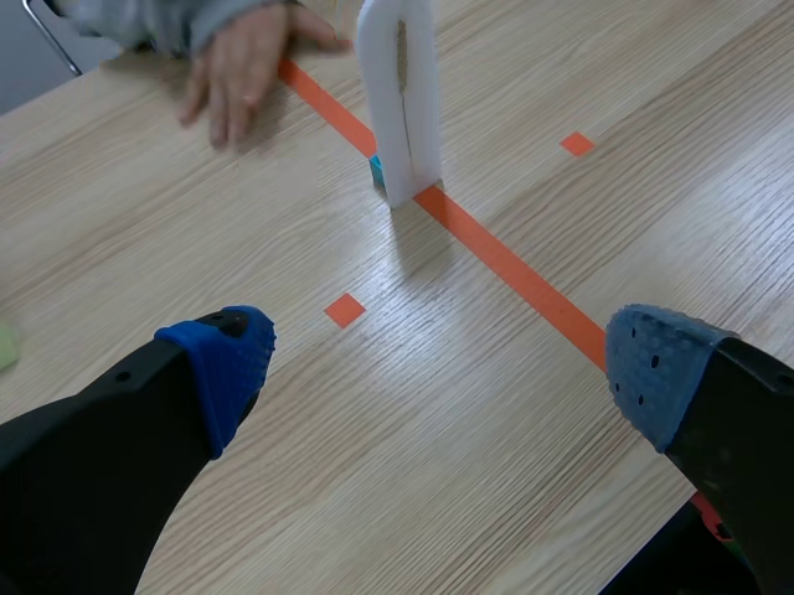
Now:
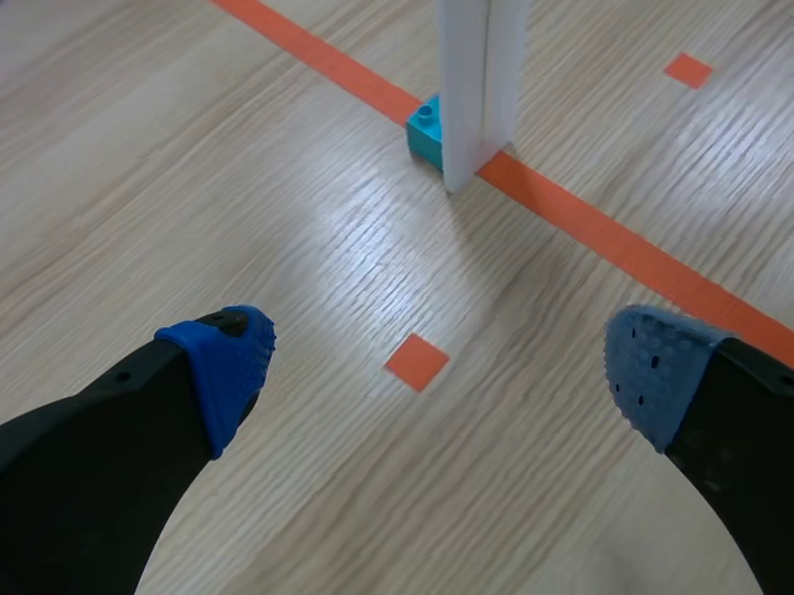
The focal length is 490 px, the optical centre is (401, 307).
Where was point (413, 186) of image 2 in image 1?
[370, 202]
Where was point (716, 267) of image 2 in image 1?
[557, 274]
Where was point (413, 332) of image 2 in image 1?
[347, 292]
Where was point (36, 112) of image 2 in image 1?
[137, 128]
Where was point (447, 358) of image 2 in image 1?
[364, 310]
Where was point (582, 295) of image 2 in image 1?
[461, 282]
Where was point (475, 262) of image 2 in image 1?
[398, 253]
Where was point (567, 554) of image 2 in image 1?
[409, 435]
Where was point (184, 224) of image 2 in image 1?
[216, 210]
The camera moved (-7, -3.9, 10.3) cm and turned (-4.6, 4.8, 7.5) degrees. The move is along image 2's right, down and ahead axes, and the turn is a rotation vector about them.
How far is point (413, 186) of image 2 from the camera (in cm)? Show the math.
Same point in image 1: (370, 202)
Lens distortion: small
Without the rotation = (370, 202) rotated by (4.6, -4.8, -7.5) degrees = (311, 167)
Disparity in x = 311 - 413 = -102 px
Pixels from centre = 311 - 401 = -90 px
Depth = (focal length * move right - pixels from centre * move ahead) / disparity = (490 * (-7) - (-90) * 10.3) / (-102) = (-3430 - (-927)) / (-102) = -2503 / (-102) = 24.5 cm
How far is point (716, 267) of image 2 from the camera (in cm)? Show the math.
Same point in image 1: (557, 274)
Lens distortion: small
Without the rotation = (557, 274) rotated by (4.6, -4.8, -7.5) degrees = (506, 218)
Disparity in x = 506 - 716 = -210 px
Pixels from centre = 506 - 401 = 105 px
Depth = (focal length * move right - pixels from centre * move ahead) / disparity = (490 * (-7) - 105 * 10.3) / (-210) = (-3430 - 1081.5) / (-210) = -4511.5 / (-210) = 21.5 cm
